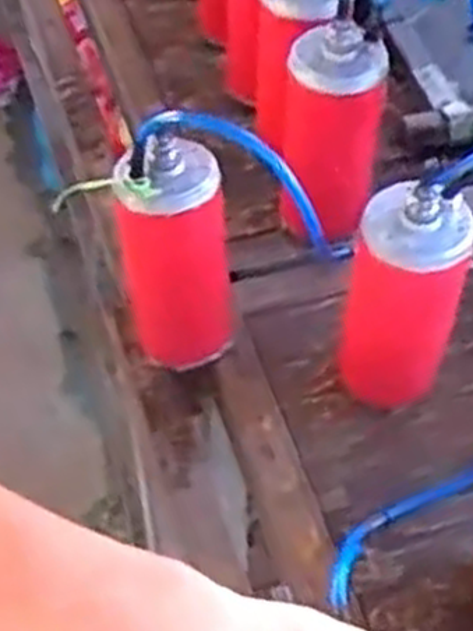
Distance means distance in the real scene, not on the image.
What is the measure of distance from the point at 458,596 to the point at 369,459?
12.6cm

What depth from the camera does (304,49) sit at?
0.824 m

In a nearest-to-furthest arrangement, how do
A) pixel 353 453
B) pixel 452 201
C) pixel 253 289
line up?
1. pixel 452 201
2. pixel 353 453
3. pixel 253 289

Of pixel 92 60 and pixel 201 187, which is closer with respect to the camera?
pixel 201 187

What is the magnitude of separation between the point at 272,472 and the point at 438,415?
0.455ft

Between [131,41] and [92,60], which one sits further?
[92,60]

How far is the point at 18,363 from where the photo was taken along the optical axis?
1.858m

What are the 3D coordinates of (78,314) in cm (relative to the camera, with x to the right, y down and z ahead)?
(-26.6, 0.0, 180.4)

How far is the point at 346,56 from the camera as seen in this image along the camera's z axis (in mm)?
814

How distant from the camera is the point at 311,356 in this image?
847 millimetres

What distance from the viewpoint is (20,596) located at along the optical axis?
401mm

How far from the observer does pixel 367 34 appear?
2.660 ft

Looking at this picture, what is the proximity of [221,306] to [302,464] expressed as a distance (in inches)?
6.12

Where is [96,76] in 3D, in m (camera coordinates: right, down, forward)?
(-0.227, -0.385, 1.776)

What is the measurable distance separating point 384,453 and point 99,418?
1.106 meters

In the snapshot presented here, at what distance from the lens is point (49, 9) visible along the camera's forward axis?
44.88 inches

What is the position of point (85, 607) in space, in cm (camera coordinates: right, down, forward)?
(-5.9, 11.4, 40.7)

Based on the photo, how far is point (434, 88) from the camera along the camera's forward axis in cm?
103.0

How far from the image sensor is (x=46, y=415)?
1.688 metres

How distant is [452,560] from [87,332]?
117.1 centimetres

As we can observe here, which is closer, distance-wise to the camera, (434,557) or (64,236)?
(434,557)

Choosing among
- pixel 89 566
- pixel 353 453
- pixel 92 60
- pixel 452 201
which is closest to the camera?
pixel 89 566

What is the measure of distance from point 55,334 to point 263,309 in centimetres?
101.3
